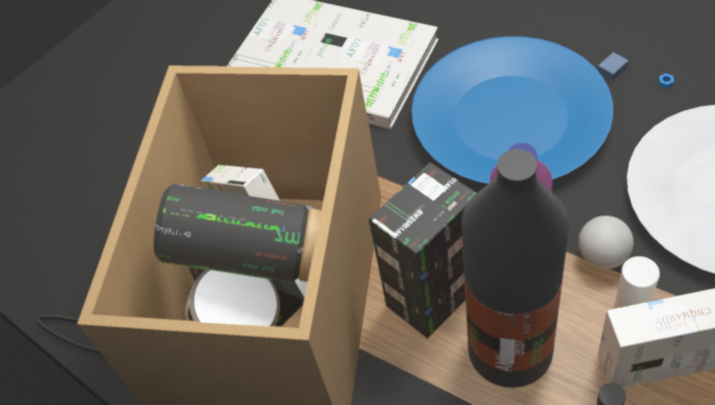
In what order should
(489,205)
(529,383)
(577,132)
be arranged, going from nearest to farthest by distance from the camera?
(489,205) → (529,383) → (577,132)

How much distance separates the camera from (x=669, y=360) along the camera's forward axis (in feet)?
2.759

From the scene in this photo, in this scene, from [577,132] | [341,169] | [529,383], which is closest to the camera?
[341,169]

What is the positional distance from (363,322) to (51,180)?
18.38 inches

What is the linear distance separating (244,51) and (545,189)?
0.613 m

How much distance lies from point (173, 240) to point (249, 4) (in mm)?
604

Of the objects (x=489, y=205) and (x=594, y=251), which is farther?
(x=594, y=251)

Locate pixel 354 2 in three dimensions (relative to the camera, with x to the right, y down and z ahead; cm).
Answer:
(-0.4, -28.6, 125.9)

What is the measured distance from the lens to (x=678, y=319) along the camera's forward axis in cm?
80.7

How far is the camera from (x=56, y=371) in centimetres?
190.7

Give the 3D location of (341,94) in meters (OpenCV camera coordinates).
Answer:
(-0.016, -0.110, 0.895)

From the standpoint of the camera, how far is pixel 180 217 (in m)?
0.774

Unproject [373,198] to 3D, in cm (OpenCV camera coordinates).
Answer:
(1.8, -0.4, 99.0)

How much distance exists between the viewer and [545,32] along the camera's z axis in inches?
46.36

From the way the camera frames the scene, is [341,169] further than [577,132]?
No

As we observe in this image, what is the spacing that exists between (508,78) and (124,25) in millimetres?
571

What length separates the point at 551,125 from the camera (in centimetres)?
107.8

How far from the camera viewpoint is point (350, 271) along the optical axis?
2.856ft

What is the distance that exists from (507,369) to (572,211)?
0.236 meters

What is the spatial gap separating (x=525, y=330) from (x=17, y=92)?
2.687 feet

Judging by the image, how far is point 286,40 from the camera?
1.198 m

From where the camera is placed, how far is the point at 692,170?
1.013m
